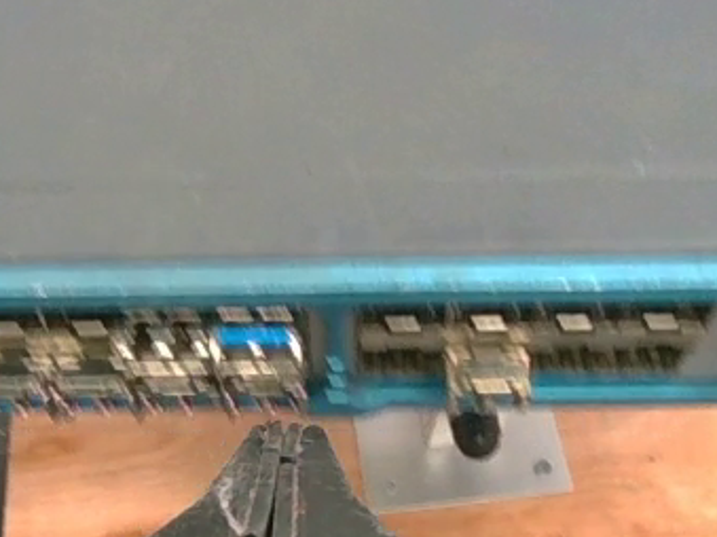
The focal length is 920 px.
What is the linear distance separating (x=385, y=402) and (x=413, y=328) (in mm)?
21

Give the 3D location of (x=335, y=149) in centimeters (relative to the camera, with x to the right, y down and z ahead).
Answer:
(-0.4, -1.9, 15.2)

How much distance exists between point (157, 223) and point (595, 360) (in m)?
0.08

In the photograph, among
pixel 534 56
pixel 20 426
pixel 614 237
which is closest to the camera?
pixel 614 237

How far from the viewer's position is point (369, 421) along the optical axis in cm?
45.3

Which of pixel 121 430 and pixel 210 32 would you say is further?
pixel 121 430

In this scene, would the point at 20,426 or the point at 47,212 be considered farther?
the point at 20,426

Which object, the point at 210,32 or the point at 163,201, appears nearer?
the point at 163,201

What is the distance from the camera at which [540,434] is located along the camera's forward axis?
0.45 meters

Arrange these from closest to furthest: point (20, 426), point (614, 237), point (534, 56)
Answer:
point (614, 237) → point (534, 56) → point (20, 426)

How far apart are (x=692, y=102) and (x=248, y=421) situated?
0.32m

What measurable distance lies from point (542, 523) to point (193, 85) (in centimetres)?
32.9

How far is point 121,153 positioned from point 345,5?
0.171ft

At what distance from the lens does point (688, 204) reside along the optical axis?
0.15 meters

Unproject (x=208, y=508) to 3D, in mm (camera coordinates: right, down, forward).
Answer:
(-17, 28, 103)

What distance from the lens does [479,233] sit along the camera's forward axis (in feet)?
0.47

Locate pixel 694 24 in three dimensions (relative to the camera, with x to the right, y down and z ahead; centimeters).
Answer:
(6.1, -4.4, 17.1)

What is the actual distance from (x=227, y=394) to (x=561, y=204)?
0.206 feet

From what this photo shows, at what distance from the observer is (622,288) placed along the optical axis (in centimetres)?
13.7

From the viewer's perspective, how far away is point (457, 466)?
0.44m

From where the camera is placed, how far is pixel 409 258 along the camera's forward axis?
139mm

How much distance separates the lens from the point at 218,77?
16.2 centimetres

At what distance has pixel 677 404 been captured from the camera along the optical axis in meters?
0.17
